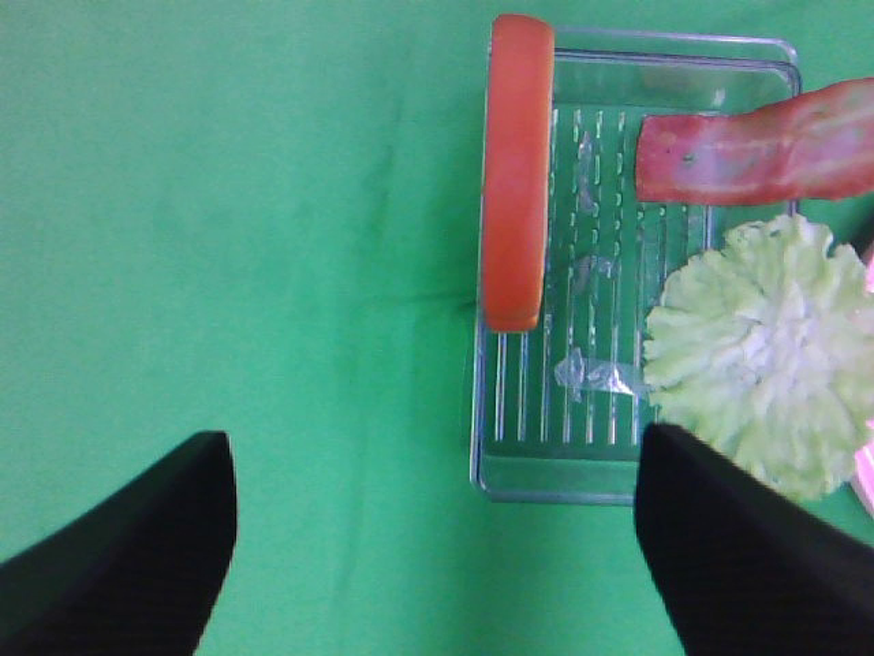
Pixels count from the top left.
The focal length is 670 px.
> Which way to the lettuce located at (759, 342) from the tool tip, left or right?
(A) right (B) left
(A)
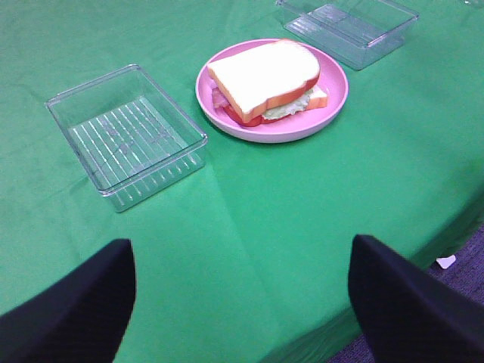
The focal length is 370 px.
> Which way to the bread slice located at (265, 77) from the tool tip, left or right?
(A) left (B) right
(B)
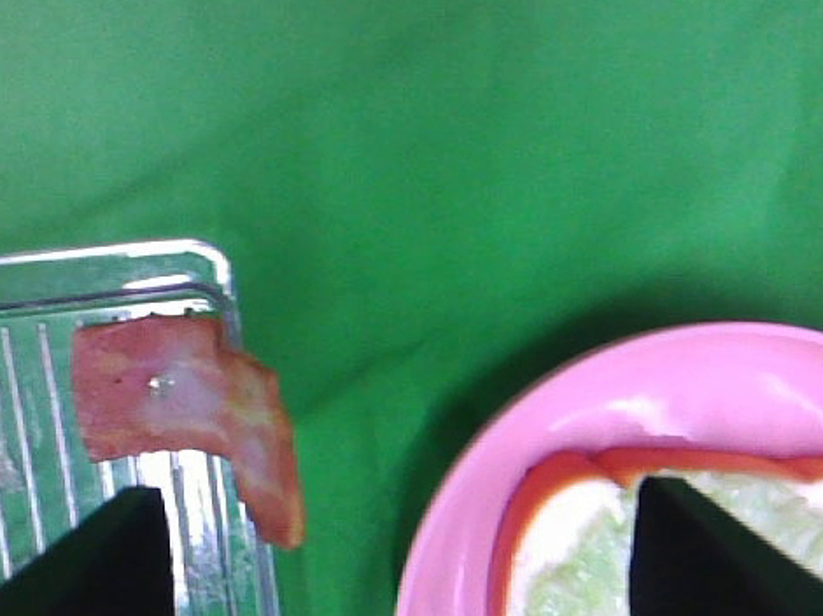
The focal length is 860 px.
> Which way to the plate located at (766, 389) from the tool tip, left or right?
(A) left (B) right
(B)
